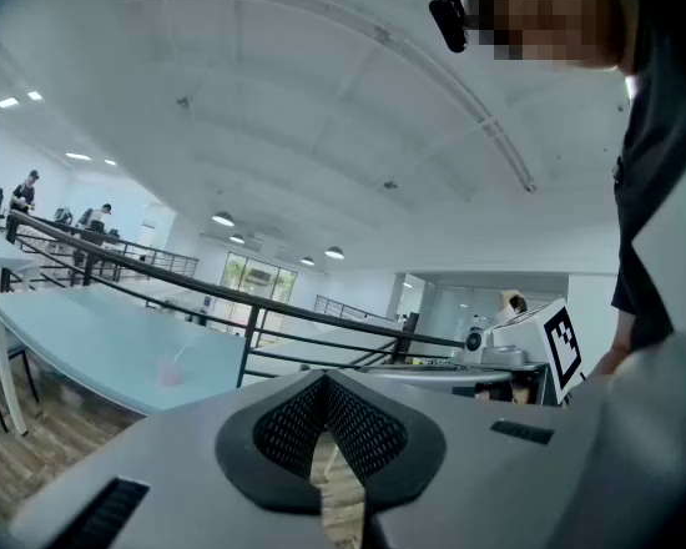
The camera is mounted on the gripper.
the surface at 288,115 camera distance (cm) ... 245
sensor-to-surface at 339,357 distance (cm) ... 319
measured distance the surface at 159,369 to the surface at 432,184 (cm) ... 432
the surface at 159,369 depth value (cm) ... 47
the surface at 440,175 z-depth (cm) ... 292
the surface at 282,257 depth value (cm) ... 693
